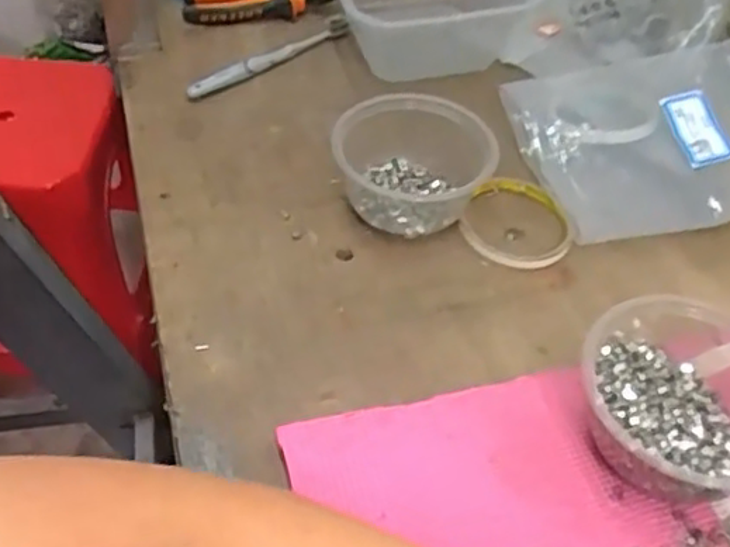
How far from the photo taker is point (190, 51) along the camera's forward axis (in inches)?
28.10

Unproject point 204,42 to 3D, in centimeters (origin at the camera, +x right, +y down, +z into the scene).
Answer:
(-14.9, -21.4, 72.5)

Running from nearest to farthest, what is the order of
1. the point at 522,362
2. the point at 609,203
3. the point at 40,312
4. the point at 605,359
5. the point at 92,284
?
the point at 605,359, the point at 522,362, the point at 609,203, the point at 40,312, the point at 92,284

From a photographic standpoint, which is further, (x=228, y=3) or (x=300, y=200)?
(x=228, y=3)

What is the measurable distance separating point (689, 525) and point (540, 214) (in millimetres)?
247

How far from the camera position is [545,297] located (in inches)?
22.18

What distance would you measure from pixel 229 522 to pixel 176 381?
0.612 ft

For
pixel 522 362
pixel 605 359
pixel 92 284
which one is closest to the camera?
pixel 605 359

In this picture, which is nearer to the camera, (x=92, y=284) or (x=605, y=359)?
(x=605, y=359)

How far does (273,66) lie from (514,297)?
0.313 metres

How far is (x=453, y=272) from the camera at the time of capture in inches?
22.17

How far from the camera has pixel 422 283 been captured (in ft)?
1.828

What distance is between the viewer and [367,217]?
0.586 metres

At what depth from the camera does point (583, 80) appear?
677 mm

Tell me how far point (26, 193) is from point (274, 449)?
65.0cm

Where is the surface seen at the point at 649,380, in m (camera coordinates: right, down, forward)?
(0.155, 0.058, 0.461)

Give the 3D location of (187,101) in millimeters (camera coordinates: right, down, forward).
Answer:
(-152, -146, 668)

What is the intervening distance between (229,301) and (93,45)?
123.4cm

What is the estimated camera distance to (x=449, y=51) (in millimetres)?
685

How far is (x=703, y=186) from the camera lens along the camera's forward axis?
0.621 m

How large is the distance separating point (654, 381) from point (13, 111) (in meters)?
0.900

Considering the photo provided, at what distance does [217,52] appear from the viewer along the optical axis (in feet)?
2.338

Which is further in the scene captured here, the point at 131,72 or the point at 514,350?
the point at 131,72
